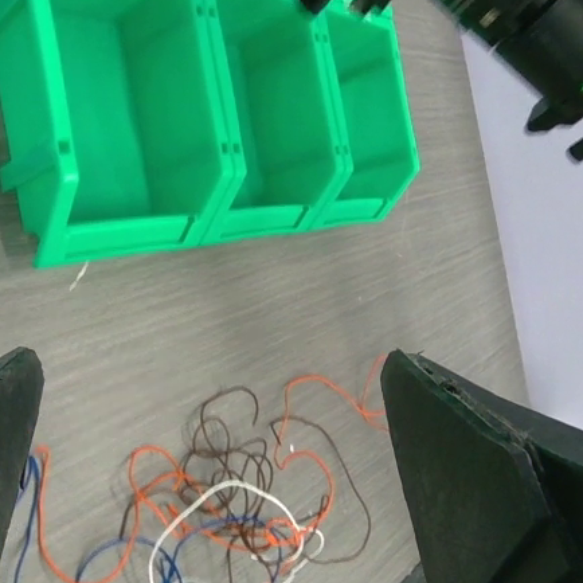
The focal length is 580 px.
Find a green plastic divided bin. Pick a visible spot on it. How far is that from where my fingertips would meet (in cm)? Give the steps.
Where the fingertips would meet: pixel (218, 359), depth ≈ 14.9 cm
Green plastic divided bin: pixel (94, 30), depth ≈ 40.4 cm
Forward = object depth - fingertip depth = 40.4 - 14.9 = 25.5 cm
Right of the fingertips ≈ -9.2 cm
Down from the fingertips ≈ -19.8 cm
Distance = √(forward² + right² + down²) = √(25.5² + (-9.2)² + (-19.8)²) = 33.6 cm
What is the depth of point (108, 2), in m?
0.381
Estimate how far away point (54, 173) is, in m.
0.307
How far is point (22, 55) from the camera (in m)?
0.319
